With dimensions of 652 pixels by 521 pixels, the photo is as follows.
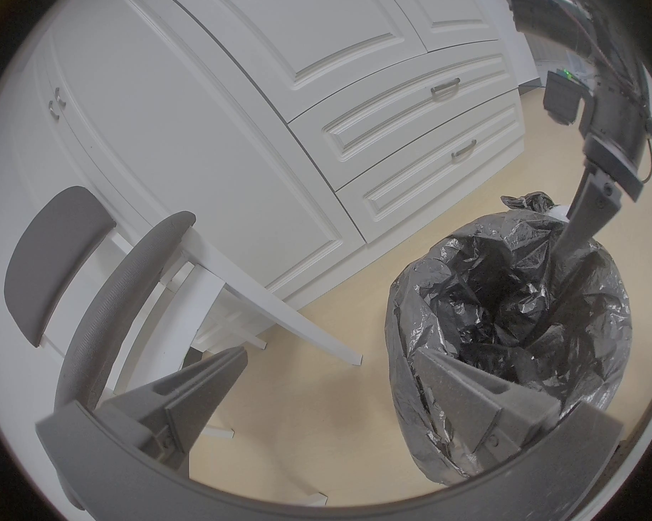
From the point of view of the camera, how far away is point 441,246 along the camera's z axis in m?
0.18

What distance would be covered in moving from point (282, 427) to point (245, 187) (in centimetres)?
59.7

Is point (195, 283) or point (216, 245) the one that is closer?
point (195, 283)

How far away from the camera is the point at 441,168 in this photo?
430 mm

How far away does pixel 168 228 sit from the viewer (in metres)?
0.14

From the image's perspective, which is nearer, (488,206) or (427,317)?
(427,317)

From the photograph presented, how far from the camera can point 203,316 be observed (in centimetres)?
16.6

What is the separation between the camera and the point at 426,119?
346 millimetres

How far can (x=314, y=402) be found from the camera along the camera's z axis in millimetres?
380

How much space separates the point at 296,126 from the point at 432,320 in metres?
0.40

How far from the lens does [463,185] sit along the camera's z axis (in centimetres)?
47.8

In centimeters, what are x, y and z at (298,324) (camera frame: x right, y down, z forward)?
(-4.1, 9.6, 26.9)

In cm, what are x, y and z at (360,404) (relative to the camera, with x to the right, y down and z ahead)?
(7.1, 30.6, 32.4)

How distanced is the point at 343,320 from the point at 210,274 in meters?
0.39

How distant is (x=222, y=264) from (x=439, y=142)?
557mm

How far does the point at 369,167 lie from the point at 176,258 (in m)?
0.41

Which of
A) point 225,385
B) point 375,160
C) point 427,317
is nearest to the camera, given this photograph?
point 225,385

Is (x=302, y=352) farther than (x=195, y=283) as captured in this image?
Yes

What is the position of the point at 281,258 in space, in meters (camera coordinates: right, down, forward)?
(-0.120, -0.005, 0.491)

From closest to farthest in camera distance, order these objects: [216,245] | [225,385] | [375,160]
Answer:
[225,385] < [375,160] < [216,245]

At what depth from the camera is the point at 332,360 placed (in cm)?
43.6

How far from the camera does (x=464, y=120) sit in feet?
1.15

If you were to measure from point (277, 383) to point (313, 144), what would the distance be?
2.077 feet
